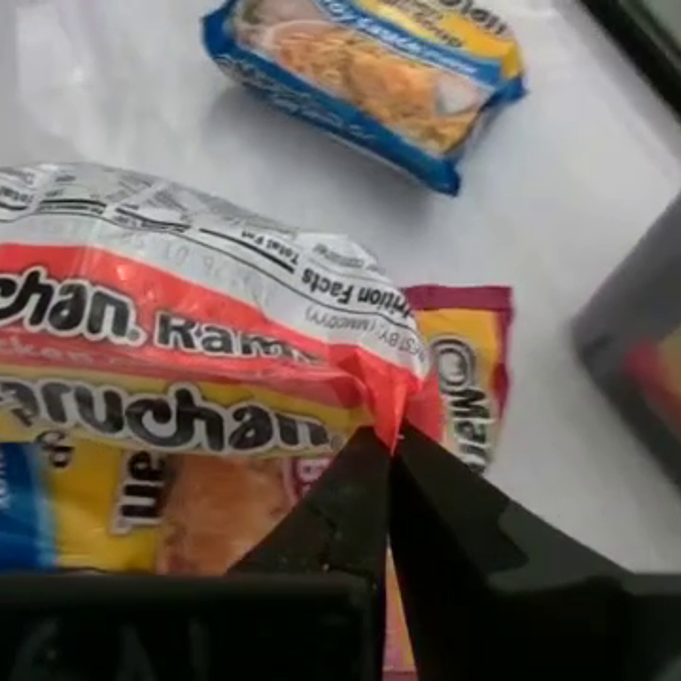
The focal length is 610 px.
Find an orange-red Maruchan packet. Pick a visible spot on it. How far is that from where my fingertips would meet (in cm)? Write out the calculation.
Where the fingertips would meet: at (381, 447), depth: about 10.9 cm
Orange-red Maruchan packet: at (63, 296), depth: about 9.6 cm
Forward = object depth - fingertip depth = 9.6 - 10.9 = -1.3 cm
Right of the fingertips: about -5.1 cm
Down from the fingertips: about -2.6 cm
Total distance = sqrt(forward^2 + right^2 + down^2) = sqrt((-1.3)^2 + (-5.1)^2 + (-2.6)^2) = 5.9 cm
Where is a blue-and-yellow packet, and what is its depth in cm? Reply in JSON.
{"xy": [396, 72], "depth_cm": 26.4}
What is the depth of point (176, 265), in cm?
10.2
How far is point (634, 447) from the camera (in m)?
0.243
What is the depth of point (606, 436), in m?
0.243
